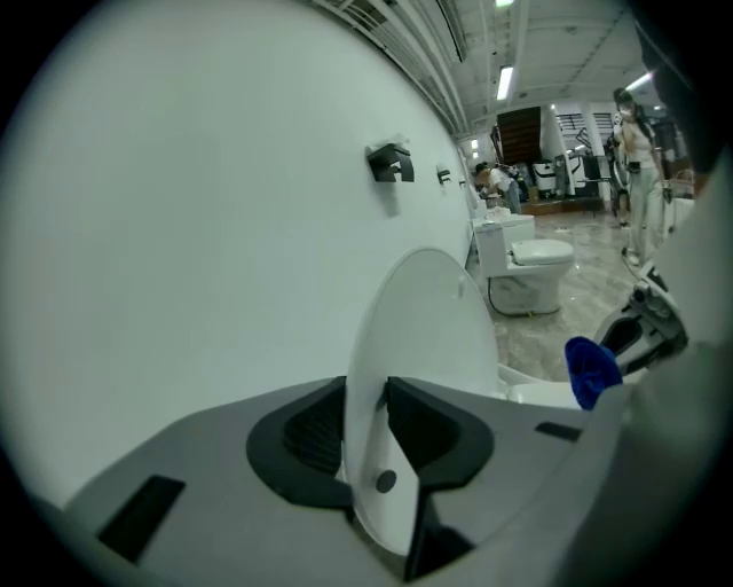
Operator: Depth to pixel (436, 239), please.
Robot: 105.4 cm
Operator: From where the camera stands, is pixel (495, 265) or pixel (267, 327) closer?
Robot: pixel (267, 327)
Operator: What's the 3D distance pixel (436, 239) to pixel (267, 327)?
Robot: 108.2 cm
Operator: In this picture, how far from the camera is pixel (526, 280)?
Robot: 92.7 cm
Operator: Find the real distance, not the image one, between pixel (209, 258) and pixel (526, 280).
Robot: 151.3 cm
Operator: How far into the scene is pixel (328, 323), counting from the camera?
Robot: 39.0 cm
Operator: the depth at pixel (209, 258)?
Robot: 21.4 cm
